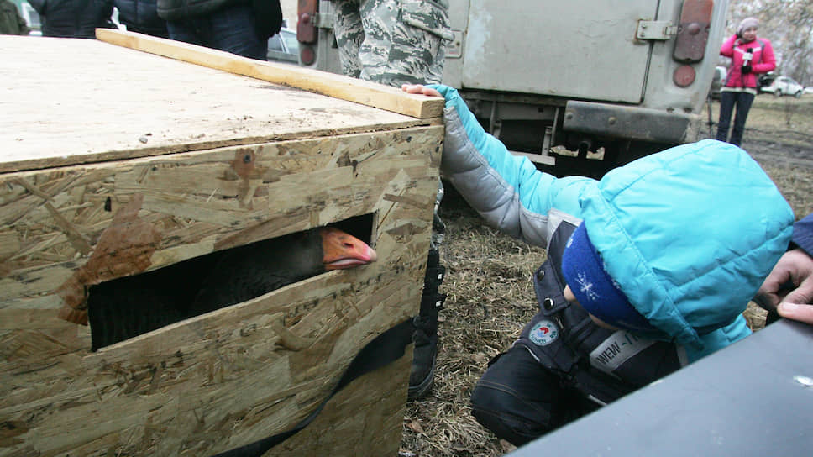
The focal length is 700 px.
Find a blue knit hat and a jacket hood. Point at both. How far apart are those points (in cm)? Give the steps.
Blue knit hat: pixel (598, 286), depth ≈ 93.7 cm
Jacket hood: pixel (689, 239), depth ≈ 85.9 cm
Offset across the image ≈ 11.2 cm
Depth offset = 93.7 - 85.9 = 7.8 cm
Straight-line distance = √(offset across the image² + depth offset²) = √(11.2² + 7.8²) = 13.6 cm
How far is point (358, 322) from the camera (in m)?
0.983
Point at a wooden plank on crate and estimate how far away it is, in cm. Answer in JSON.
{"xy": [282, 74], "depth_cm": 119.8}
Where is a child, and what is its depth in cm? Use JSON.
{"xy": [615, 267], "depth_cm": 89.3}
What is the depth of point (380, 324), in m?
1.022
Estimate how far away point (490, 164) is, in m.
1.186
